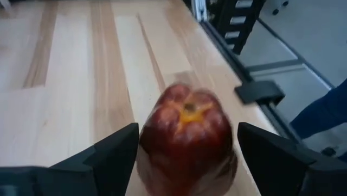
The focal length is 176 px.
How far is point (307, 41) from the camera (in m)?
1.870
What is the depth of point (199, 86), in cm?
21.9
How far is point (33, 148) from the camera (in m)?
0.155
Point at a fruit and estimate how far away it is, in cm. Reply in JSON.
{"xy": [187, 136], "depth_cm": 8.7}
